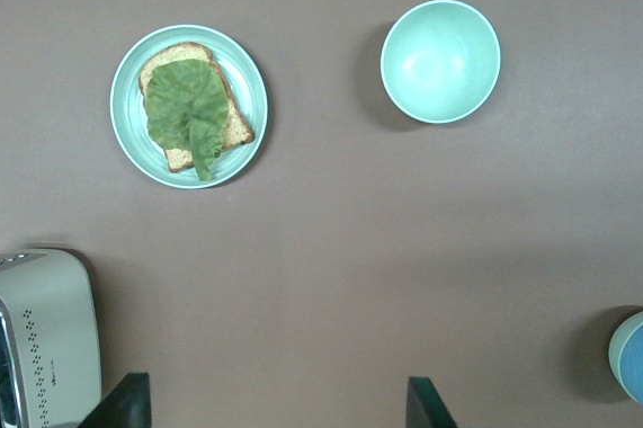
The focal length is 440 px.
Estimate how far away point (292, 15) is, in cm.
54.0
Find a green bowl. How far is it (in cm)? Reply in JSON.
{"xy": [441, 50], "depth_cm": 52.9}
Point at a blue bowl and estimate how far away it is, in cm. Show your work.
Location: (636, 342)
Opposite edges: (636, 314), (636, 400)
Size in the image = 400 - 314 = 86 px
Actual size ~ 10.4 cm
Depth = focal length * actual size / size in the image = 440 * 10.4 / 86 = 53.2 cm
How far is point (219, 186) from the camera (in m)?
0.579
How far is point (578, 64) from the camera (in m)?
0.537
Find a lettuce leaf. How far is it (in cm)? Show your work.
Location: (186, 98)
Opposite edges: (146, 109), (223, 124)
Size in the image = sqrt((223 - 146)**2 + (124 - 109)**2) = 78 px
Actual size ~ 10.0 cm
Depth = focal length * actual size / size in the image = 440 * 10.0 / 78 = 56.4 cm
